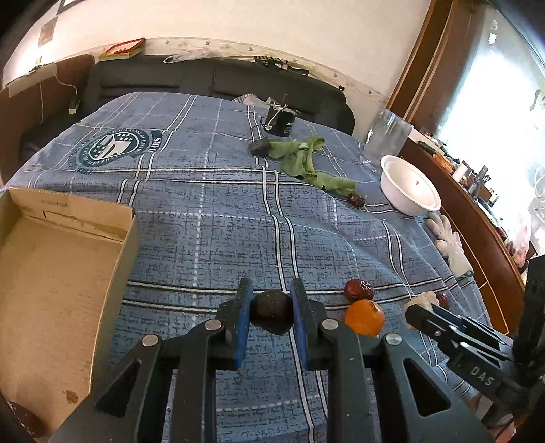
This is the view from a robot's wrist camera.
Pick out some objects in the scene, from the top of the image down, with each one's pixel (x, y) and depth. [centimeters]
- black leather sofa: [317, 101], 105.6 cm
- clear plastic cup: [388, 133], 38.0 cm
- green leafy vegetable: [296, 155], 32.2 cm
- white bowl: [405, 186], 37.2 cm
- orange fruit: [365, 317], 14.0 cm

